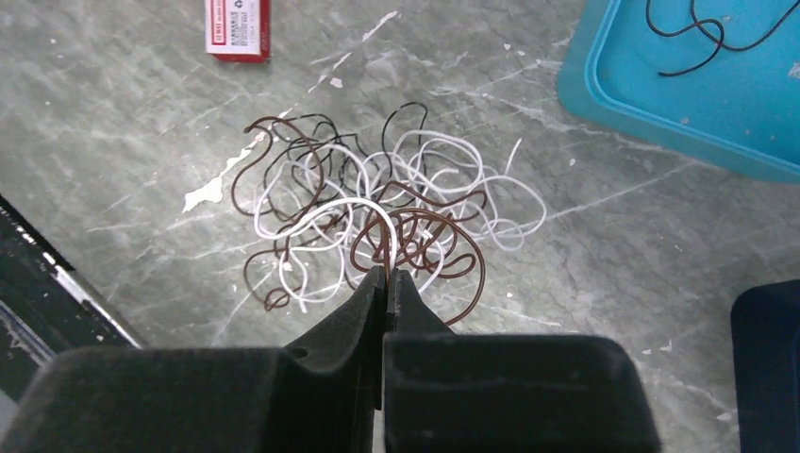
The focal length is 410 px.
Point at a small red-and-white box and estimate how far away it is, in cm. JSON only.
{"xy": [238, 28], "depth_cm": 27.2}
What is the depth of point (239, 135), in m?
0.300
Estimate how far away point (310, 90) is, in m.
0.293
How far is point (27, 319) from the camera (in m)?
0.331
